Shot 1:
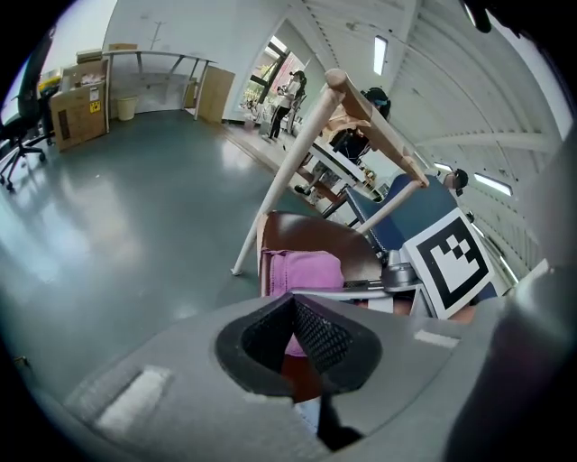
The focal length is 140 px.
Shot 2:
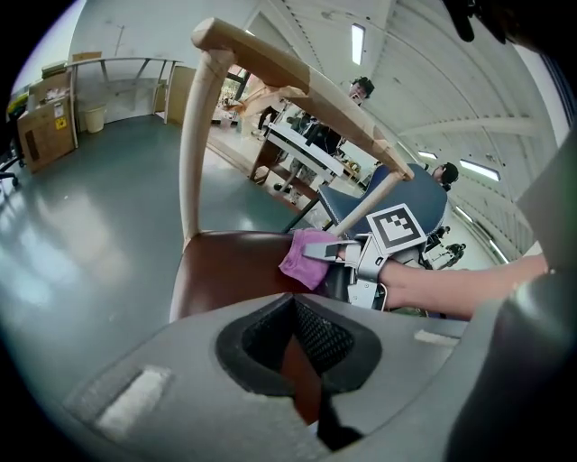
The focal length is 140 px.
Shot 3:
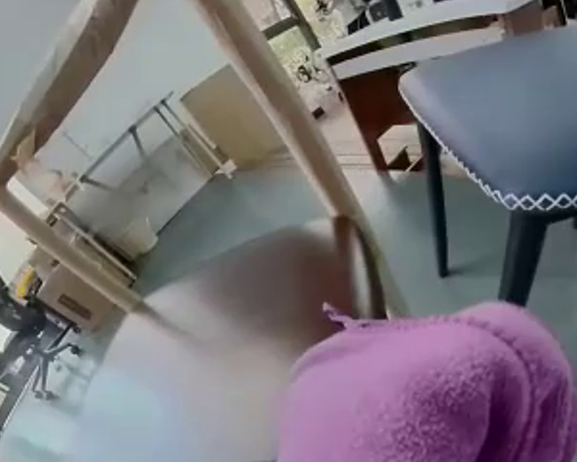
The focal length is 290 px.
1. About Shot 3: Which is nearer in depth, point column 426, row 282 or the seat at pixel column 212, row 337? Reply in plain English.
Of point column 426, row 282 and the seat at pixel column 212, row 337, the lower depth value goes to the seat at pixel column 212, row 337.
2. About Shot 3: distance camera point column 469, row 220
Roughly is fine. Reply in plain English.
By my estimate, point column 469, row 220 is 70 centimeters from the camera.
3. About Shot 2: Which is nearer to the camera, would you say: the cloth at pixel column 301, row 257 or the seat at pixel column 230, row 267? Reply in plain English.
In the comparison between the cloth at pixel column 301, row 257 and the seat at pixel column 230, row 267, the closer to the camera is the seat.
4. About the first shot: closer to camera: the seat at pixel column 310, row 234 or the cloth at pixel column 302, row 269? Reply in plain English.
For the seat at pixel column 310, row 234 versus the cloth at pixel column 302, row 269, closer to the camera is the cloth.
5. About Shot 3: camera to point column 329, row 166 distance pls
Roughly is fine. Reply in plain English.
The distance from the camera to point column 329, row 166 comes out to 23 centimeters.
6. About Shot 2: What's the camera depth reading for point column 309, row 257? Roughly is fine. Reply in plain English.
From where the picture was taken, point column 309, row 257 is about 23 centimeters away.
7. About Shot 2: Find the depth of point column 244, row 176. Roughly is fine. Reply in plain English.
In camera coordinates, point column 244, row 176 has a depth of 107 centimeters.
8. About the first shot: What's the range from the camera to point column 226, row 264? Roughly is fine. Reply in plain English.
Along the camera's viewing axis, point column 226, row 264 is 55 centimeters out.
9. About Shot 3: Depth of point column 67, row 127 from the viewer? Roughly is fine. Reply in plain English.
Point column 67, row 127 sits 215 centimeters from the camera.
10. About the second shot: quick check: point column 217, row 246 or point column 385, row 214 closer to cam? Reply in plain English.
In the comparison between point column 217, row 246 and point column 385, row 214, the closer to the camera is point column 385, row 214.
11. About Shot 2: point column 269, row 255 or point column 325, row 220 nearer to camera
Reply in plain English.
In the depth comparison of point column 269, row 255 and point column 325, row 220, the closer one is point column 269, row 255.
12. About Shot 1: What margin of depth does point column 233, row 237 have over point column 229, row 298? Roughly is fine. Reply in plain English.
The front-to-back separation from point column 229, row 298 back to point column 233, row 237 is 17 centimeters.
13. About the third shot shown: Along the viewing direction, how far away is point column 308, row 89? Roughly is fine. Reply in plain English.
The distance from the camera to point column 308, row 89 comes out to 325 centimeters.
